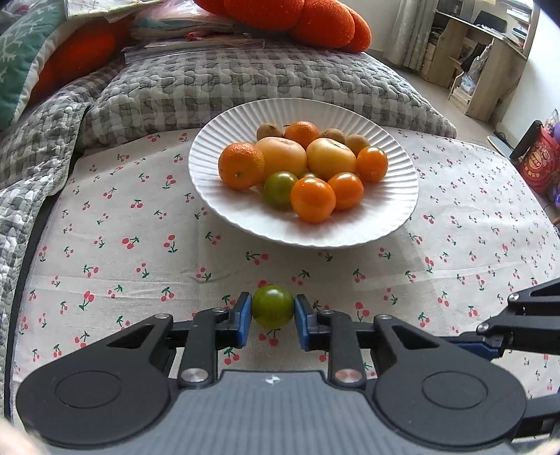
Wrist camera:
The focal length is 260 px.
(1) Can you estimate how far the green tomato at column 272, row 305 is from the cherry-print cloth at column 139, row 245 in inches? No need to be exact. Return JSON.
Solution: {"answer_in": 5}
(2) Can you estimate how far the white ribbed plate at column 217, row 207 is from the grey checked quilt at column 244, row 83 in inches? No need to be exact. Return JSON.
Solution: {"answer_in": 8}
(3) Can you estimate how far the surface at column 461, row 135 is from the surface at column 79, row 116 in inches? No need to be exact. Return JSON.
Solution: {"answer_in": 65}
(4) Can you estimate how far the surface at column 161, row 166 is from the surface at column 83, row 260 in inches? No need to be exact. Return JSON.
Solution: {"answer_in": 5}
